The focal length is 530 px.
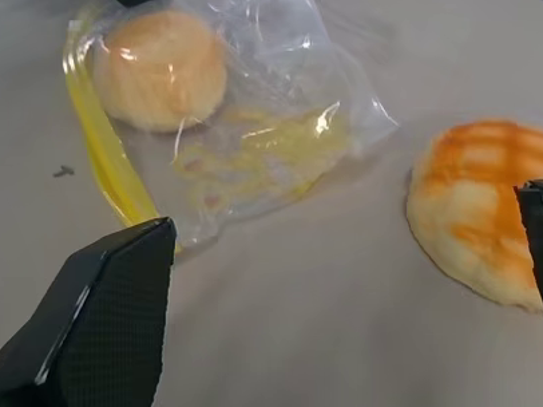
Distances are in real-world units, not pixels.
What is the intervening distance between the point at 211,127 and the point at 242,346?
0.111 m

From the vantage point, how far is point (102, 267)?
7.8 centimetres

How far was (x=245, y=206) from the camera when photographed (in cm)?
22.5

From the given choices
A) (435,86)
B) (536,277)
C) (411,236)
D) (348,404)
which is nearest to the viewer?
(536,277)

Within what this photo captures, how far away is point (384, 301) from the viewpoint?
0.203m

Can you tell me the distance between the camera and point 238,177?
23.4 cm

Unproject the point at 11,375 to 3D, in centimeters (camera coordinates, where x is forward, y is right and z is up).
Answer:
(6.3, -3.0, -2.0)

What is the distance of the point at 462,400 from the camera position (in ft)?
0.587

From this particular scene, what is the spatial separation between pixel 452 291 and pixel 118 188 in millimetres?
140

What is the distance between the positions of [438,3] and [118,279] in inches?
14.75

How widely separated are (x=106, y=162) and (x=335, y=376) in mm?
122

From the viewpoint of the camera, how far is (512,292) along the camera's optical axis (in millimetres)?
201

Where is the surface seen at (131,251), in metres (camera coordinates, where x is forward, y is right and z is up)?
(0.086, -0.022, -0.008)

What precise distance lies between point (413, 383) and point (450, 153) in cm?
9.9

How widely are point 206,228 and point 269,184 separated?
38 millimetres

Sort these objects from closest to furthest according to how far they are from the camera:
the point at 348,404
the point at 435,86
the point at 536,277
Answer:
1. the point at 536,277
2. the point at 348,404
3. the point at 435,86

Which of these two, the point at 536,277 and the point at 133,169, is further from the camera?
the point at 133,169

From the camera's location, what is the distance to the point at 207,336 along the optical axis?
182mm

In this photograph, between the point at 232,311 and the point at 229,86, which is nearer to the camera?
the point at 232,311

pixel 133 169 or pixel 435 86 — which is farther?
pixel 435 86

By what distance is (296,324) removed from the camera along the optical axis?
0.625 ft

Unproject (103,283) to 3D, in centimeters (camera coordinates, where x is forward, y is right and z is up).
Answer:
(7.5, -2.3, -1.1)

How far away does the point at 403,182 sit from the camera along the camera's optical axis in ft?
0.812
